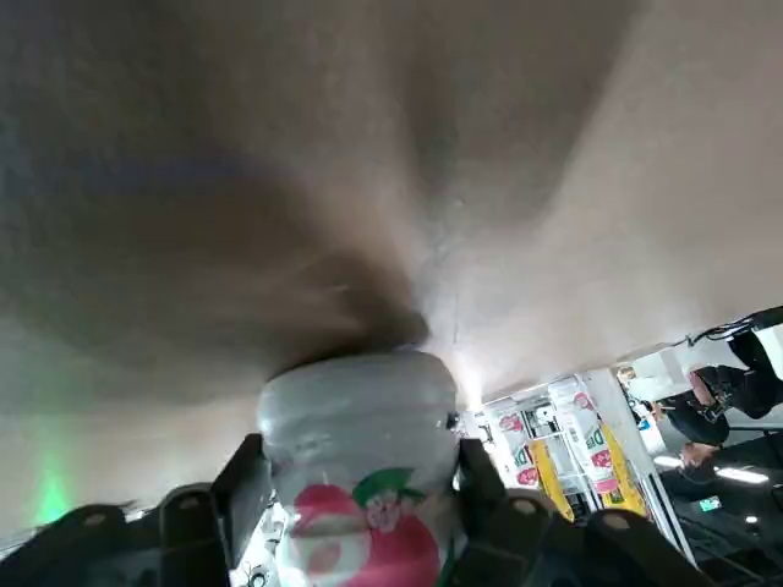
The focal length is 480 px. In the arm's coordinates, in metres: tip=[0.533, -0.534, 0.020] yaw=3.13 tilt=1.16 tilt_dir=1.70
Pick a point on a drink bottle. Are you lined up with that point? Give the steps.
Drink bottle: at (362, 489)
Going straight down, the gripper lands at: (346, 372)
Offset right in the picture ≈ -0.001 m
Offset up in the picture ≈ 0.047 m (measured in the arm's xy plane; from this camera angle, the point appears below the landing spot)
Picture right, in the arm's axes = (cos(yaw), sin(yaw)) = (cos(3.13), sin(3.13)) = (-1.000, 0.012)
Picture up, in the arm's axes = (-sin(yaw), cos(yaw)) = (-0.012, -1.000)
Move = offset right · picture right + offset up · picture up = -0.001 · (-1.000, 0.012) + 0.047 · (-0.012, -1.000) = (0.000, -0.047) m
Target = tip + move = (0.533, -0.534) + (0.000, -0.047) = (0.533, -0.581) m
Length of the move = √(0.000² + (-0.047)²) = 0.047 m
Lined up (within 0.02 m)? 0.047 ≥ 0.02, so no
